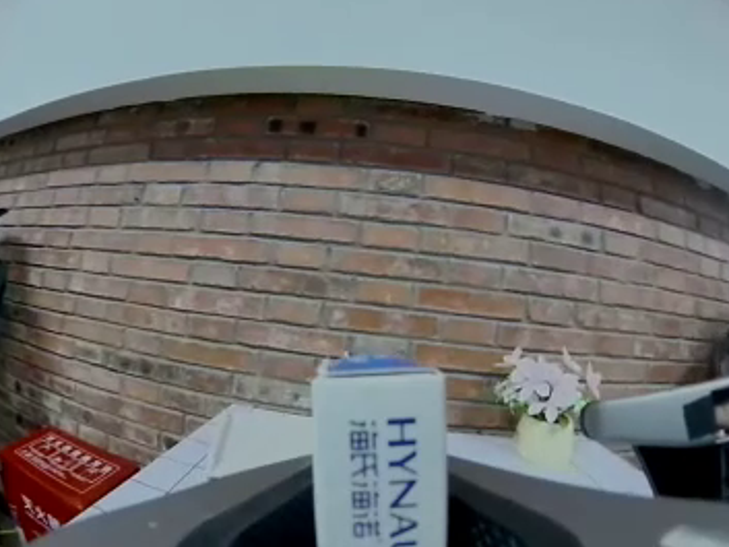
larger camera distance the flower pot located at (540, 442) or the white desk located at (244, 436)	The flower pot
